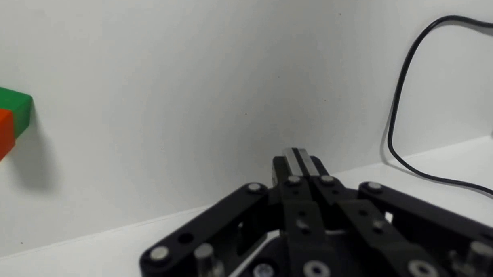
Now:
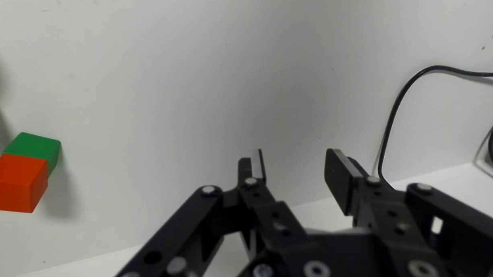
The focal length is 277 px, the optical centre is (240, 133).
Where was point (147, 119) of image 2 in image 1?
[129, 72]
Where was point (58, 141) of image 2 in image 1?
[29, 96]
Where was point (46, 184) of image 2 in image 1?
[12, 141]
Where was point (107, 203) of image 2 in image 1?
[87, 173]
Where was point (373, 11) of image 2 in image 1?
out of view
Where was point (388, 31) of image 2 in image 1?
out of view
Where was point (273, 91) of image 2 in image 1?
[270, 43]
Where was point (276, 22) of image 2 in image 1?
out of view
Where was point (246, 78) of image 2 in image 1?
[240, 25]
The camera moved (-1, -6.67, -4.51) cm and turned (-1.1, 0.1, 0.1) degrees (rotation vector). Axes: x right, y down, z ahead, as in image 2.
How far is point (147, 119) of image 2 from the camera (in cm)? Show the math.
In image 1: (129, 72)
Lens distortion: small
Corrected for the turn = (129, 72) rotated by (1.1, -0.1, -0.1) degrees = (128, 67)
Parallax in y = 67 - 119 = -52 px
Pixels from centre = 67 - 133 = -66 px
Depth = (focal length × move down - pixels from centre × move ahead) / parallax = (277 × (-6.67) - (-66) × (-4.51)) / (-52) = (-1847.59 - 297.66) / (-52) = -2145.25 / (-52) = 41.3 cm
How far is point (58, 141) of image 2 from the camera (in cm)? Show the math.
In image 1: (29, 96)
Lens distortion: small
Corrected for the turn = (29, 96) rotated by (1.1, -0.1, -0.1) degrees = (28, 91)
Parallax in y = 91 - 141 = -50 px
Pixels from centre = 91 - 133 = -42 px
Depth = (focal length × move down - pixels from centre × move ahead) / parallax = (277 × (-6.67) - (-42) × (-4.51)) / (-50) = (-1847.59 - 189.42) / (-50) = -2037.01 / (-50) = 40.7 cm
